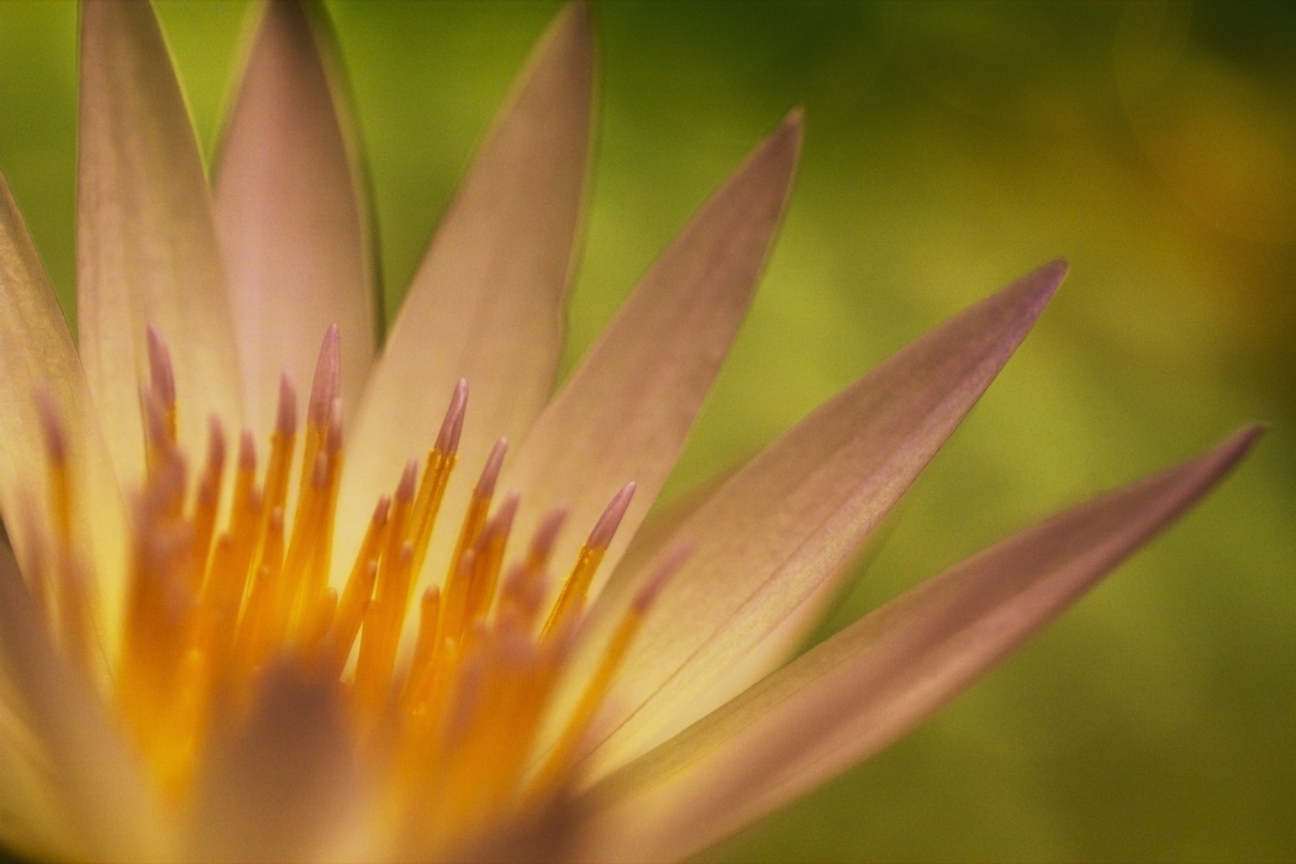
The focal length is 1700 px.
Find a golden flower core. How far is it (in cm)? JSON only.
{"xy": [315, 632], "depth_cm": 9.3}
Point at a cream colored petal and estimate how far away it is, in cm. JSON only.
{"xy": [804, 515], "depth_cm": 9.4}
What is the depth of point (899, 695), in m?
0.08
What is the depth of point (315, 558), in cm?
9.7
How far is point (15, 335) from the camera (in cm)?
9.0
